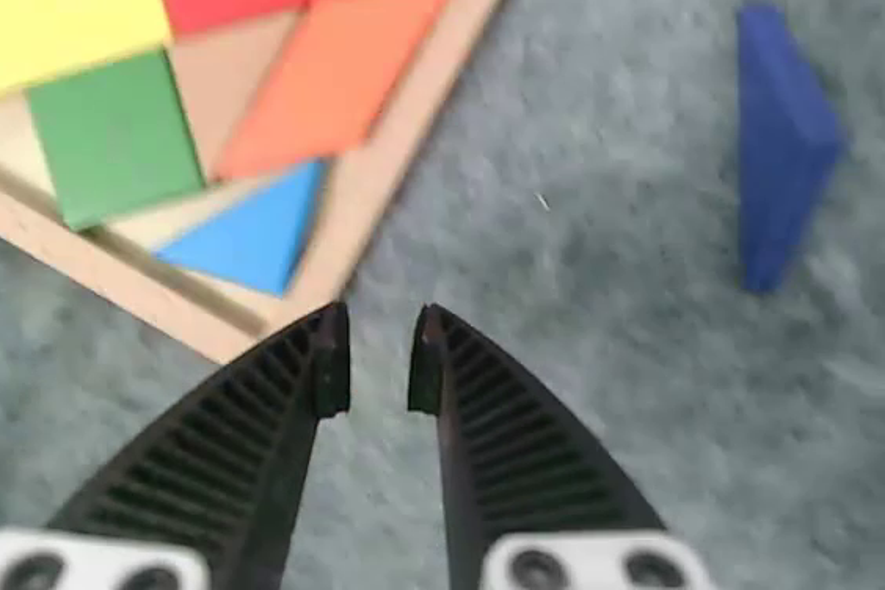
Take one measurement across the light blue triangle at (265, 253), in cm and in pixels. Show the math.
Physical span ≈ 2.5 cm
Opposite edges: (235, 202), (286, 288)
Apparent span = sqrt((286 - 235)^2 + (288 - 202)^2) = 100 px
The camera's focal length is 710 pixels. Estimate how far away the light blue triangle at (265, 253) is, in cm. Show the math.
Depth = focal length * physical span / apparent span = 710 * 2.5 / 100 = 17.8 cm
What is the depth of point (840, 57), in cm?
16.8
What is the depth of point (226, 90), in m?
0.170
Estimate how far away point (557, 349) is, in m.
0.175
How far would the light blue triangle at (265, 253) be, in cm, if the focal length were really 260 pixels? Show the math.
Depth = focal length * physical span / apparent span = 260 * 2.5 / 100 = 6.5 cm
